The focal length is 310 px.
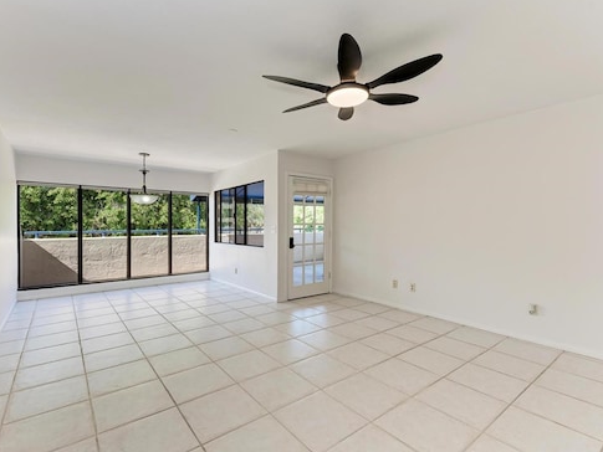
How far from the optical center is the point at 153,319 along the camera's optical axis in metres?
4.06

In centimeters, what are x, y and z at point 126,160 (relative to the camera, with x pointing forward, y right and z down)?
(557, -330, -122)

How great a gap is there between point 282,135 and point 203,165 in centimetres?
269

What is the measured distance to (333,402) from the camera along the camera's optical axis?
7.36 ft

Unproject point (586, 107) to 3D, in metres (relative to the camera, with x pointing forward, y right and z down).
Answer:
(3.11, 2.76, -1.16)

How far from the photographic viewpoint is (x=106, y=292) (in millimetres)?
5718

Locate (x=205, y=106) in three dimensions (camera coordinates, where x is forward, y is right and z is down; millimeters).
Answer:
(3077, -989, -1229)

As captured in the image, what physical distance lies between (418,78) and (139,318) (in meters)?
4.33

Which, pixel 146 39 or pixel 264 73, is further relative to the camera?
pixel 264 73

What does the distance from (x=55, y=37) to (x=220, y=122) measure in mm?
1783

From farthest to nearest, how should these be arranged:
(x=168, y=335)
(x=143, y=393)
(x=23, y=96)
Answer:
(x=168, y=335) → (x=23, y=96) → (x=143, y=393)

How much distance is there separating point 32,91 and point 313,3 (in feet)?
8.84

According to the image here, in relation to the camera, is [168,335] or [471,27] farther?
[168,335]

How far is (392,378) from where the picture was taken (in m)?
2.61

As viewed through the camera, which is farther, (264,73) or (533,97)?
(533,97)

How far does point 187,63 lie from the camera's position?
2.26m

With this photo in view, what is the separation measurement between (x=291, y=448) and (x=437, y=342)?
2215mm

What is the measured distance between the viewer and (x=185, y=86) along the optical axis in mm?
2629

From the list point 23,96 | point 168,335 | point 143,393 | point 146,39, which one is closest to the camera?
point 146,39

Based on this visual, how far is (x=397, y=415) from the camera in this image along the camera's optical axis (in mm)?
2124

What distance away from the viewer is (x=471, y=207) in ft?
12.9

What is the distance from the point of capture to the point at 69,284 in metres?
5.50

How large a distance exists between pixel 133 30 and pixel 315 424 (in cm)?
276
